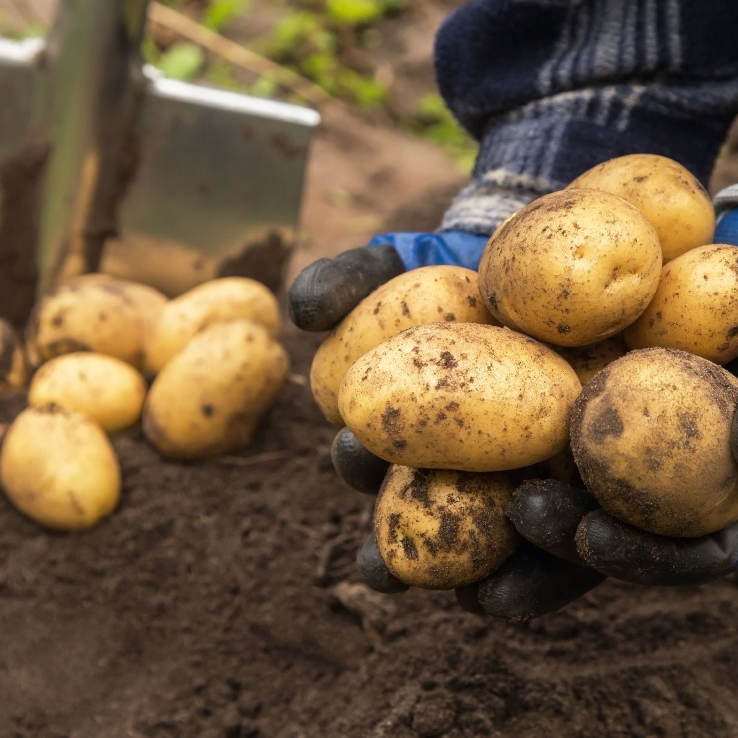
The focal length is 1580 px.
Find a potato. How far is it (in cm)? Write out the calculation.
Position in the image: (460, 398)
Edges: (338, 395), (573, 400)
Size in pixels = √((573 − 338)² + (400 − 395)²) = 235 px
Actual size ≈ 8.2 cm
Depth = focal length × actual size ÷ size in pixels = 1580 × 8.2 ÷ 235 = 55.1 cm
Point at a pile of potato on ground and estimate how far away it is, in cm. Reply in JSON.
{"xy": [65, 394], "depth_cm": 79.8}
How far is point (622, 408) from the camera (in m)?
0.54
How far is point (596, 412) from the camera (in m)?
0.54
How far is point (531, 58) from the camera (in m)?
0.72
